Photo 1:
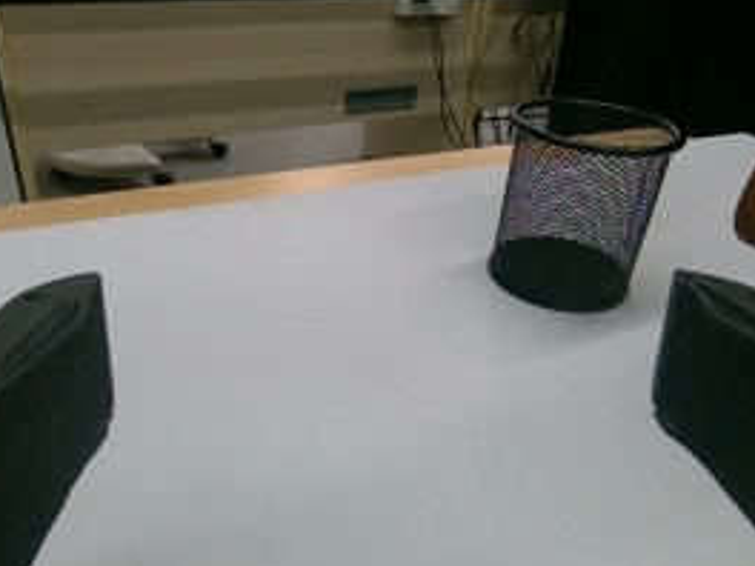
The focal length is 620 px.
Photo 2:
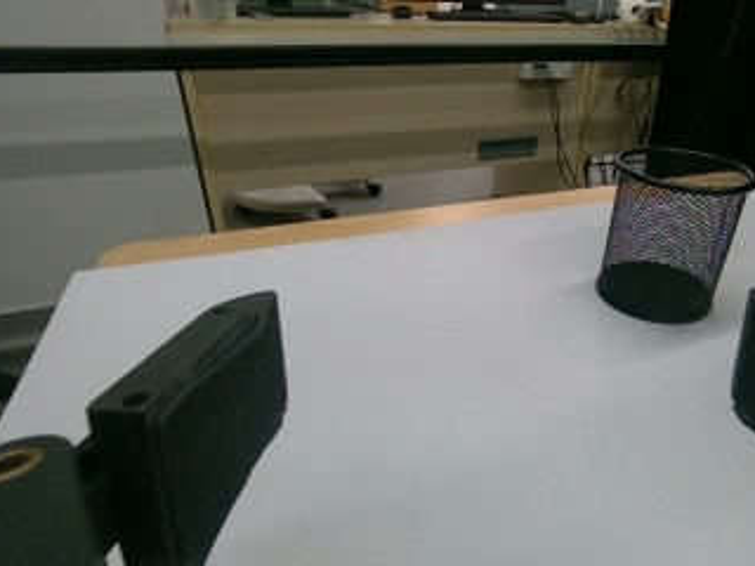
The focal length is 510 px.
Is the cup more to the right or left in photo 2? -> right
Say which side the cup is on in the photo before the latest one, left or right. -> right
